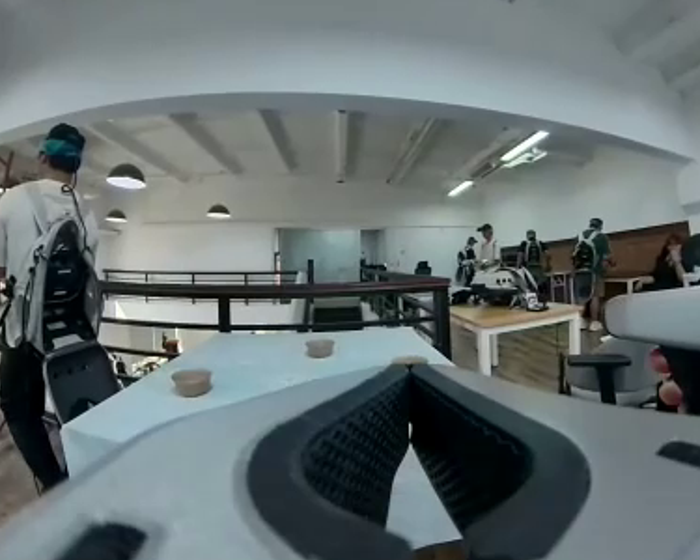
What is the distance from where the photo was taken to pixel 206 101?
5.068 ft

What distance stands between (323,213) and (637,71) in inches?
239.63

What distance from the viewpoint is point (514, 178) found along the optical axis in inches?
212.59

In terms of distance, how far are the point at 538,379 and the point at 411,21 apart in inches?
124.27

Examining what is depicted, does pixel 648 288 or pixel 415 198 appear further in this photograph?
pixel 415 198

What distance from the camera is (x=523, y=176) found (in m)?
5.18

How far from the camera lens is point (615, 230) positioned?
327.6cm

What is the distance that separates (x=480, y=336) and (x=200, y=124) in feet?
18.05

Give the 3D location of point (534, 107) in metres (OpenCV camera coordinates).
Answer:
(1.325, -1.243, 1.528)

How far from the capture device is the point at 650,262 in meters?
2.71

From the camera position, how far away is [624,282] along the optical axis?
3.08m

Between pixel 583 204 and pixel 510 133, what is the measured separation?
188.9 cm

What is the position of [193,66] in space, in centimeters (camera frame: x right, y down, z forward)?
(-110.2, -133.0, 146.8)

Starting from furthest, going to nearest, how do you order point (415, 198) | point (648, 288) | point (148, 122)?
point (415, 198)
point (148, 122)
point (648, 288)

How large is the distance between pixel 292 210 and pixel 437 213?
335.4cm

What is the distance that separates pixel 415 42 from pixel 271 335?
207.7 cm

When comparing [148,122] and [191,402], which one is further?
[148,122]

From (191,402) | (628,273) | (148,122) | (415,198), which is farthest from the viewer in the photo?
(415,198)

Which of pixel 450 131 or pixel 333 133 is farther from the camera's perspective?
pixel 333 133

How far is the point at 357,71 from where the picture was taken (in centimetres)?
149.4

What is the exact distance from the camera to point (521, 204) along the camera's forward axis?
211.60 inches

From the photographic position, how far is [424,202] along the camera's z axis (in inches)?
246.81

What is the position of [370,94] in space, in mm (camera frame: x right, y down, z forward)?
(91, -1129, 1497)
